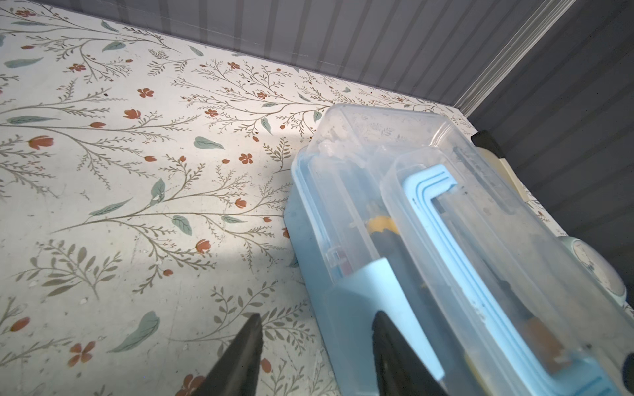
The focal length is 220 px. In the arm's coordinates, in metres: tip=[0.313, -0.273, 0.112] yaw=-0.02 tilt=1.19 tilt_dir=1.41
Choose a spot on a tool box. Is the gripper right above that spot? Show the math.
Tool box: pixel (419, 241)
Spot straight below the gripper: (271, 357)
Offset right in the picture ≈ 0.051 m
Offset up in the picture ≈ 0.037 m
Picture right, in the arm's axes = (cos(yaw), sin(yaw)) = (cos(-0.02), sin(-0.02)) = (1.000, -0.020)
Picture up, in the arm's axes = (-sin(yaw), cos(yaw)) = (0.020, 1.000)
Move = offset right × picture right + offset up × picture up = 0.051 × (1.000, -0.020) + 0.037 × (0.020, 1.000) = (0.052, 0.036) m
New position = tip + move = (0.313, -0.273) + (0.052, 0.036) = (0.365, -0.237) m
Distance to move = √(0.052² + 0.036²) = 0.063 m
Lined up (within 0.02 m)? 0.063 ≥ 0.02, so no
